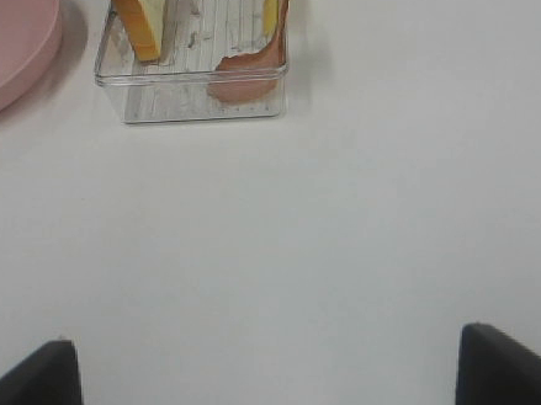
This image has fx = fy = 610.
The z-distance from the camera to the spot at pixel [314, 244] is 38.3 centimeters.
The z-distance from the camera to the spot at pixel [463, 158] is 41.6 centimeters.
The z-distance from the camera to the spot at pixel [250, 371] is 33.7 centimeters.
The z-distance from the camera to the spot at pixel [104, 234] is 39.6 centimeters.
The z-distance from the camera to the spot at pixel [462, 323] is 34.7 centimeters.
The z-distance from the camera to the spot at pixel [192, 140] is 44.0 centimeters.
